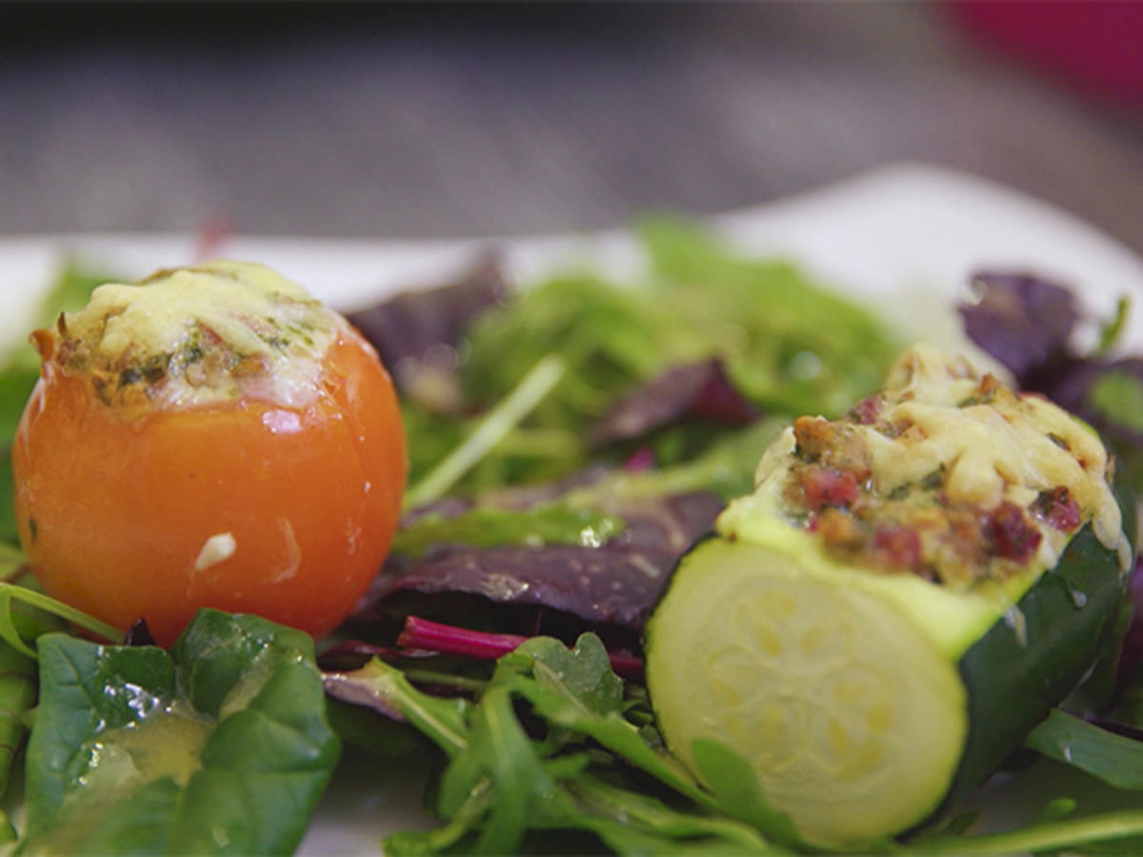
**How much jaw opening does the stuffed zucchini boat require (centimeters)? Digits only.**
5.3

